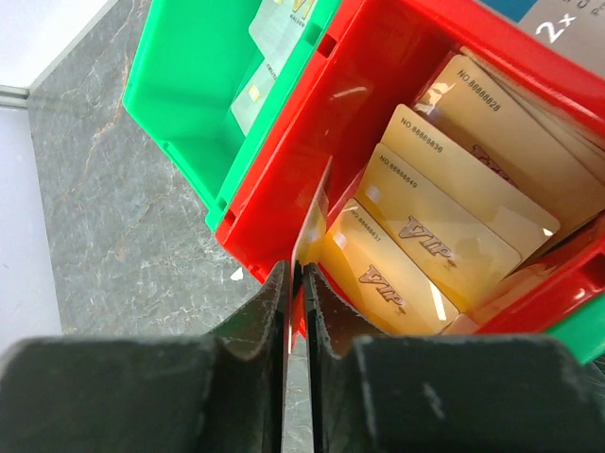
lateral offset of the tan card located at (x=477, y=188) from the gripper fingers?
Right 7.8 centimetres.
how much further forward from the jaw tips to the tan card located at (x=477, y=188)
Approximately 3.1 centimetres.
